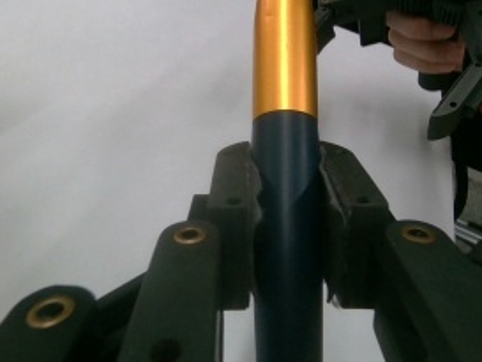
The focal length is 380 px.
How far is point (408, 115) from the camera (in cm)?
38.7
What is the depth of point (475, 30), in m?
0.20
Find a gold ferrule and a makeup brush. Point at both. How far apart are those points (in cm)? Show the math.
Gold ferrule: at (285, 87), depth ≈ 8.4 cm
Makeup brush: at (293, 242), depth ≈ 7.7 cm
Offset across the image ≈ 3.2 cm
Depth offset = 8.4 − 7.7 = 0.7 cm
Distance = √(offset across the image² + depth offset²) = √(3.2² + 0.7²) = 3.3 cm
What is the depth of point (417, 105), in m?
0.41
